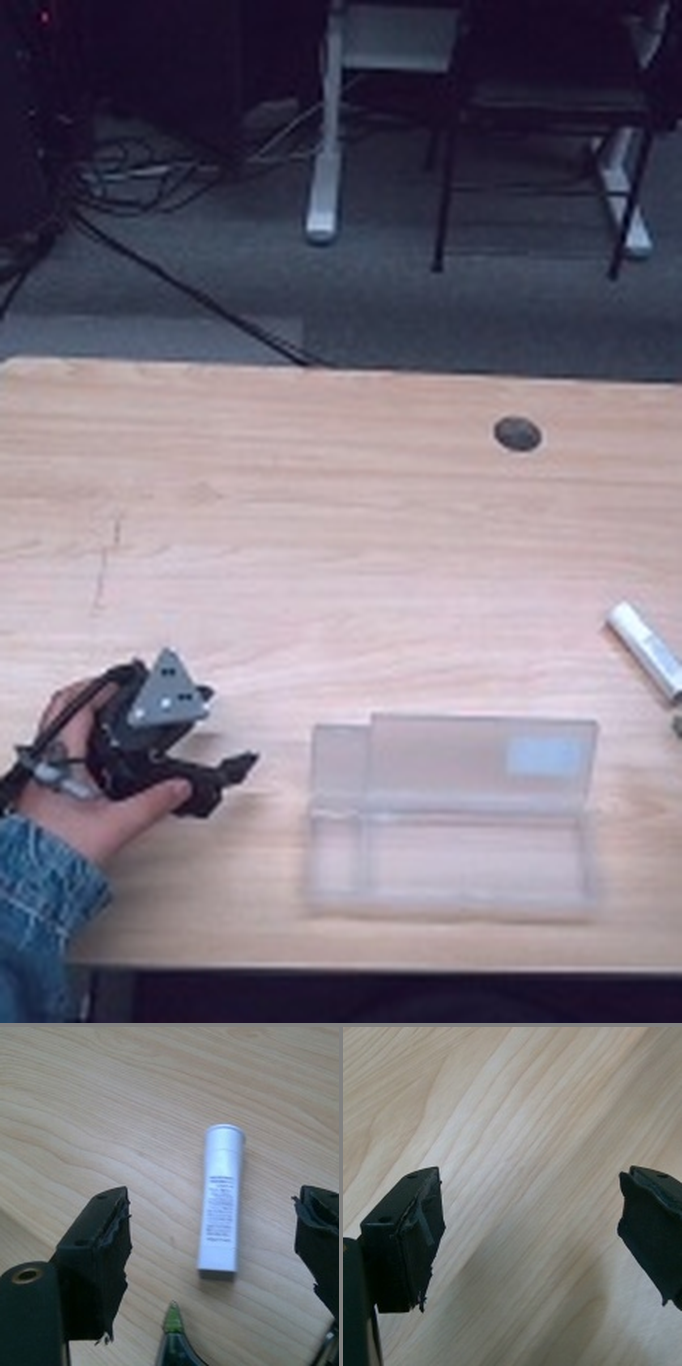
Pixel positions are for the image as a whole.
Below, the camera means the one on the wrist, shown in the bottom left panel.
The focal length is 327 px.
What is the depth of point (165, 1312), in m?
0.165
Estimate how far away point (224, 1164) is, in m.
0.184
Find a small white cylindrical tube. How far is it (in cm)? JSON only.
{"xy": [221, 1201], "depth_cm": 17.3}
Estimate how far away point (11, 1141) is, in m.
0.239
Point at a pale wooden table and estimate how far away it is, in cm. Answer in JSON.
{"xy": [318, 1074], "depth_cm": 25.5}
